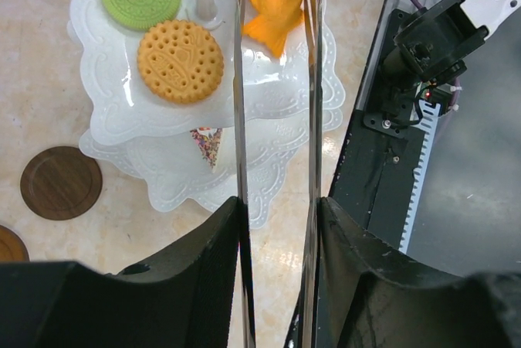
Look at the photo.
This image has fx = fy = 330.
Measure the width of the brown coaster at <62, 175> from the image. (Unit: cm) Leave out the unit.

8.9

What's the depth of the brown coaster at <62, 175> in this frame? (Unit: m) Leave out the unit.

0.403

